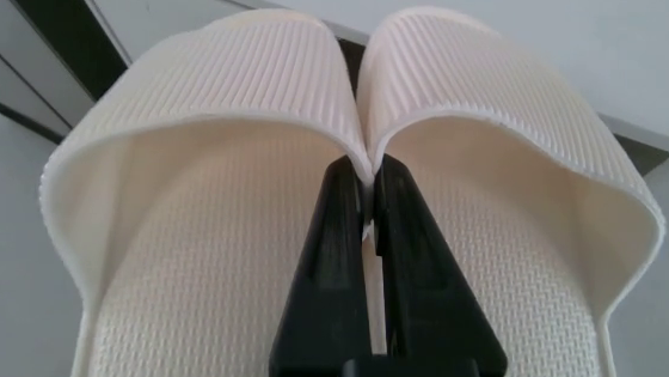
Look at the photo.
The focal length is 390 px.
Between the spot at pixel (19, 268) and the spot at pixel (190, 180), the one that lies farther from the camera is the spot at pixel (19, 268).
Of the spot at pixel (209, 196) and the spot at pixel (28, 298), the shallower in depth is the spot at pixel (209, 196).
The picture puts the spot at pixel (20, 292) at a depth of 44 inches.
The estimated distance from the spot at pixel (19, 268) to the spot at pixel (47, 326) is 9 inches.
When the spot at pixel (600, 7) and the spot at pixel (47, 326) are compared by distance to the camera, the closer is the spot at pixel (600, 7).
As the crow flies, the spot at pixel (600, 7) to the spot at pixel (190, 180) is 17 inches.
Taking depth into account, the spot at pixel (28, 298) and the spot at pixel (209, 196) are 49 inches apart.
